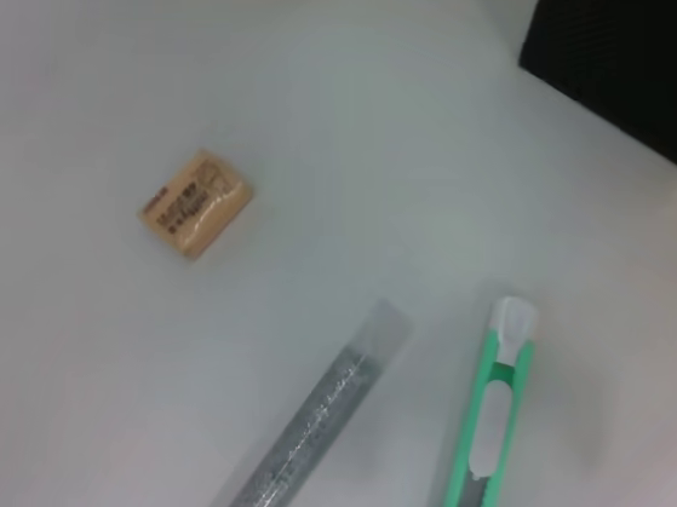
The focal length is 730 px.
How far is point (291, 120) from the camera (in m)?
0.26
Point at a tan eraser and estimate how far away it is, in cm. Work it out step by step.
Pixel: (198, 203)
Endpoints: (164, 239), (230, 167)
Apparent size = √((230 - 164)² + (239 - 167)²) = 98 px
Real size ≈ 3.2 cm
Distance = focal length · real size / apparent size = 730 · 3.2 / 98 = 23.8 cm
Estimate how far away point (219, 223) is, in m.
0.24
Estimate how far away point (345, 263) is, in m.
0.25
